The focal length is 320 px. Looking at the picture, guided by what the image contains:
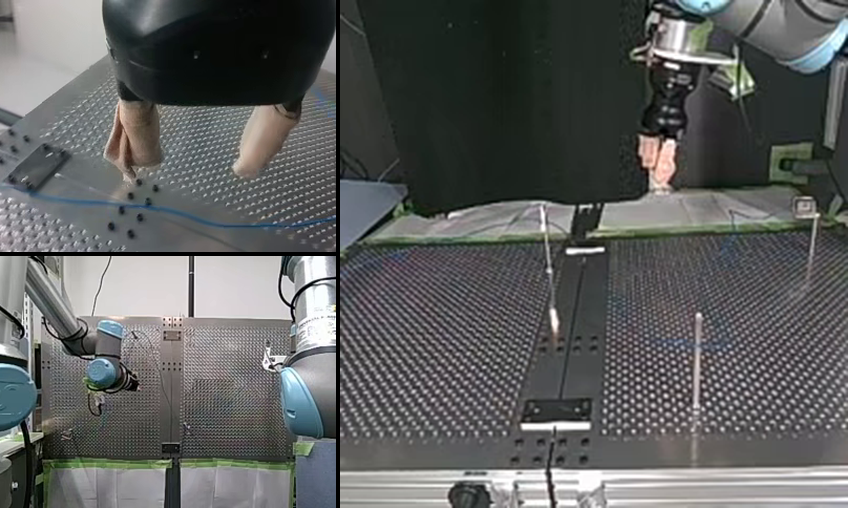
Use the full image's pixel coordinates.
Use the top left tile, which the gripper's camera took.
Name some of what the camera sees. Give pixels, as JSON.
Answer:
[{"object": "cable", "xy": [168, 210]}]

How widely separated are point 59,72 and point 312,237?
1.784 metres

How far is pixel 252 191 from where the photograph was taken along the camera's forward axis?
54.8 cm

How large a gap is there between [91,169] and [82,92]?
225 mm

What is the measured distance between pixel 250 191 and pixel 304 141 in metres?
0.223

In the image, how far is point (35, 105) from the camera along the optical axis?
1690mm

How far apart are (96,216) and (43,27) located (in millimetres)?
1643

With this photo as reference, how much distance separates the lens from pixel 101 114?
65.0 centimetres

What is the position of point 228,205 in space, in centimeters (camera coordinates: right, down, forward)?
(9.9, 13.0, 51.7)

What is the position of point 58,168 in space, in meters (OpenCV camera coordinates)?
(-0.177, 0.069, 0.525)

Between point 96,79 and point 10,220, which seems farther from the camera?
point 96,79

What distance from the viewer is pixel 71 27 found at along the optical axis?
5.846ft

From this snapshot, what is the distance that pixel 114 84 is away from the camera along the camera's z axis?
73.9 cm

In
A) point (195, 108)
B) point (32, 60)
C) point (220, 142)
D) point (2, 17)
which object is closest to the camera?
point (220, 142)

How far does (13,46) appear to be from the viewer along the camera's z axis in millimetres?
2089

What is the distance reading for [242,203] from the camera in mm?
525

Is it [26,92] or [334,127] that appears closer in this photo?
[334,127]

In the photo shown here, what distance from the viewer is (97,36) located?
5.755 ft
